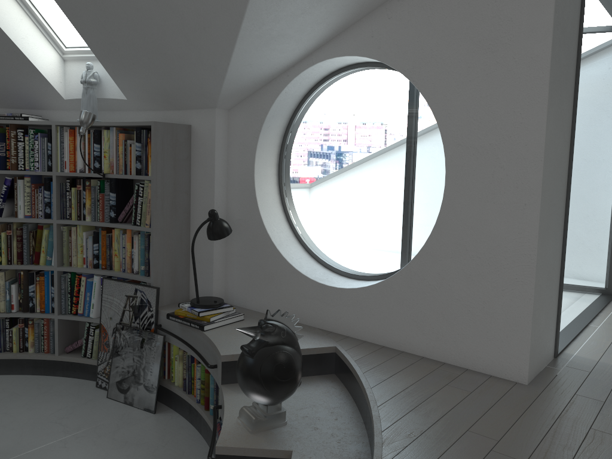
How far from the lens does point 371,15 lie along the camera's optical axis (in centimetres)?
316

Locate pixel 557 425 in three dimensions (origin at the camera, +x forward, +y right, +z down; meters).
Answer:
(2.29, 1.09, 0.92)

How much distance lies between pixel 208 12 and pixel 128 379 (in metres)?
2.62

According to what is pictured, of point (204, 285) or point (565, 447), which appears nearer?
point (565, 447)

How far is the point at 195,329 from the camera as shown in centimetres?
350

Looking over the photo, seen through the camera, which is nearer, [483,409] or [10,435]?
[483,409]

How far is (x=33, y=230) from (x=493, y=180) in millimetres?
3607

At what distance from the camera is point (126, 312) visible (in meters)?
3.98

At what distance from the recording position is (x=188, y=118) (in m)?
4.06

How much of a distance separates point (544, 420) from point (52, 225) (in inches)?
147

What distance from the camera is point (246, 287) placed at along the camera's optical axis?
3953mm

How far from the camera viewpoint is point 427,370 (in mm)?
2868

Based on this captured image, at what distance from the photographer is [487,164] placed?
9.11 feet

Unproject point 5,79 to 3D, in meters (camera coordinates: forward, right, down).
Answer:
(4.13, -2.34, -1.04)

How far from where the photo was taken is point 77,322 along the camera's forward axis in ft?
15.0

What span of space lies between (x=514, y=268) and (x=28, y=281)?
12.0ft

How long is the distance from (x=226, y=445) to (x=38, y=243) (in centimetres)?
273

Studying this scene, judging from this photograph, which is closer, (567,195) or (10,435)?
(567,195)

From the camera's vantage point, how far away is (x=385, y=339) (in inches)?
127

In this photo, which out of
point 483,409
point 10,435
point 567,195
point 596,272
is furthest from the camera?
point 596,272

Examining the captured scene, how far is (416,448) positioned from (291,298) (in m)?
1.73

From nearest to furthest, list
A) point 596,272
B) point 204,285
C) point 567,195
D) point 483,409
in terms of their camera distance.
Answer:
1. point 483,409
2. point 567,195
3. point 204,285
4. point 596,272

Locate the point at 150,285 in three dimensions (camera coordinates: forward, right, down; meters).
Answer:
(3.90, -1.14, 0.53)
